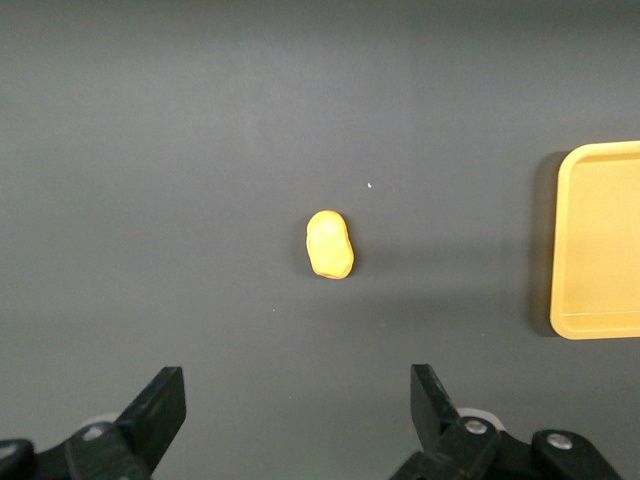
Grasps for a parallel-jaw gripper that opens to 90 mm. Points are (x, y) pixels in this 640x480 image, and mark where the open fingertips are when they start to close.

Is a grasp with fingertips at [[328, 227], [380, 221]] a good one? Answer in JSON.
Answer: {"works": false, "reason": "finger_hits_object"}

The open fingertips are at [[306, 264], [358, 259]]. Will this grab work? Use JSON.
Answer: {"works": true}

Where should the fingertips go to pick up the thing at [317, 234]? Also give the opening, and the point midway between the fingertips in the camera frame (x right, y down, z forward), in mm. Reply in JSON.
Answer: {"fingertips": [[302, 251], [356, 237]], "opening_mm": 77, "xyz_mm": [8, 0, 534]}

